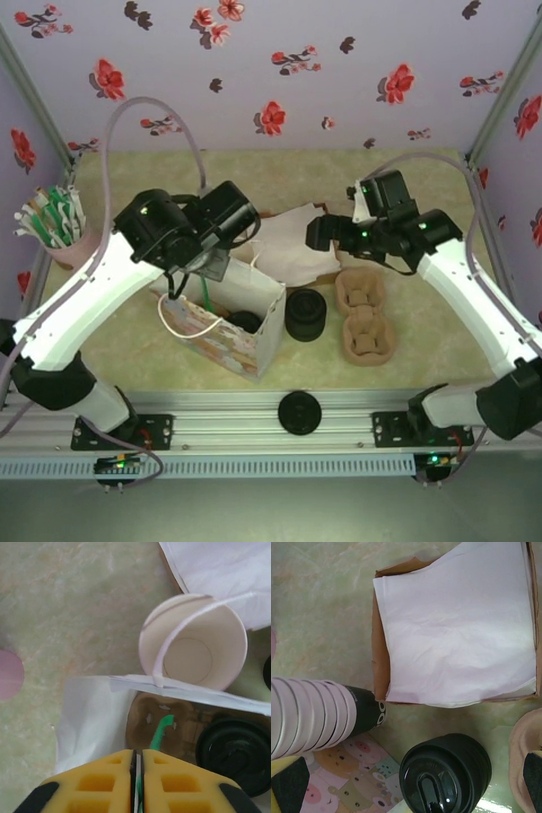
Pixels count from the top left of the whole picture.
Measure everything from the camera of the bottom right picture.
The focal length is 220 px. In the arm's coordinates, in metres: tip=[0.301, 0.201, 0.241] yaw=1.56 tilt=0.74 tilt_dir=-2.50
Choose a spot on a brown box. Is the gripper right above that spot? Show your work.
Brown box: at (376, 654)
Spot straight below the gripper: (498, 723)
Gap right in the picture ≈ -0.156 m
Gap up in the picture ≈ 0.103 m
Picture right, in the arm's axes = (cos(yaw), sin(yaw)) = (cos(1.56), sin(1.56)) = (0.011, 1.000)
Picture up, in the arm's axes = (-sin(yaw), cos(yaw)) = (-1.000, 0.011)
Move = gap right × picture right + gap up × picture up = -0.156 × (0.011, 1.000) + 0.103 × (-1.000, 0.011) = (-0.105, -0.155) m
Target = tip + move = (0.301, 0.201) + (-0.105, -0.155) = (0.196, 0.046) m
Distance to move = √((-0.105)² + (-0.155)²) = 0.187 m
Lined up (within 0.02 m)? 0.187 ≥ 0.02, so no
